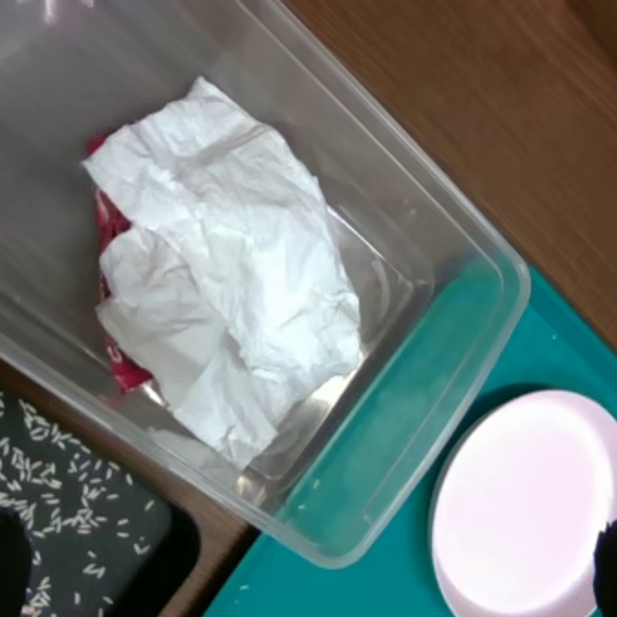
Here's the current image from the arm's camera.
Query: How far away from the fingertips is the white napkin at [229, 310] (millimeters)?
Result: 218 mm
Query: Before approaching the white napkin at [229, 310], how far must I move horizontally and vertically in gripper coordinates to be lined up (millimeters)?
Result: 44 mm to the left, then 52 mm down
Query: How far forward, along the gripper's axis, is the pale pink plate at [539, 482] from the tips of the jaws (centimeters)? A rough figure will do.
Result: 28 cm
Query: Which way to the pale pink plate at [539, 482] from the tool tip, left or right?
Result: Right
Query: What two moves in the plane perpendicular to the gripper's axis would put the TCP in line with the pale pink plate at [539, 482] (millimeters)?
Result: 167 mm to the right, then 225 mm down
